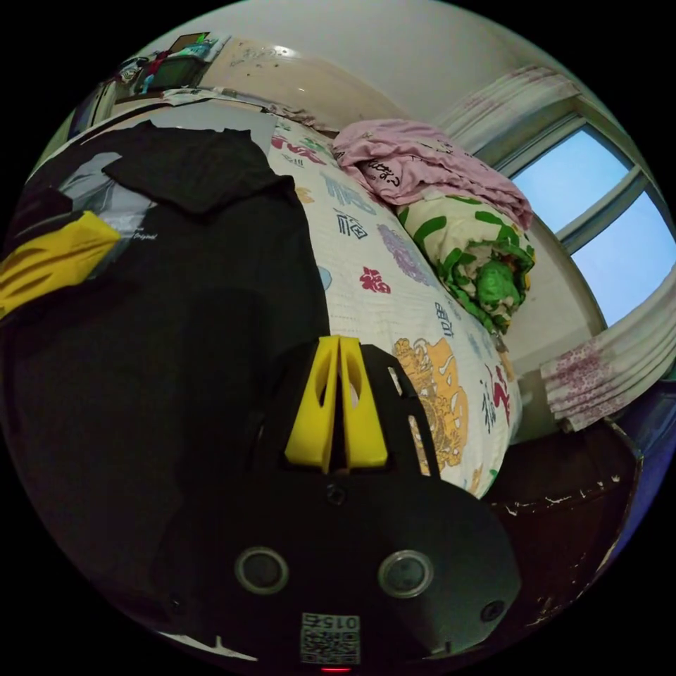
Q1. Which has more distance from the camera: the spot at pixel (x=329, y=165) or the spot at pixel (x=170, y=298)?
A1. The spot at pixel (x=329, y=165).

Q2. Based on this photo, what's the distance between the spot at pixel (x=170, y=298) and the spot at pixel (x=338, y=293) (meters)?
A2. About 0.169 m.

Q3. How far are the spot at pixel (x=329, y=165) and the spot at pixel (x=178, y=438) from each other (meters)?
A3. About 0.755 m.

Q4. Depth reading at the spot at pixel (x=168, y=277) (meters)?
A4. About 0.117 m.

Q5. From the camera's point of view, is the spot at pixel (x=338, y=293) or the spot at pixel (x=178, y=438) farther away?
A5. The spot at pixel (x=338, y=293).

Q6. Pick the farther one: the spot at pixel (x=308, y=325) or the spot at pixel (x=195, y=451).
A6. The spot at pixel (x=308, y=325).

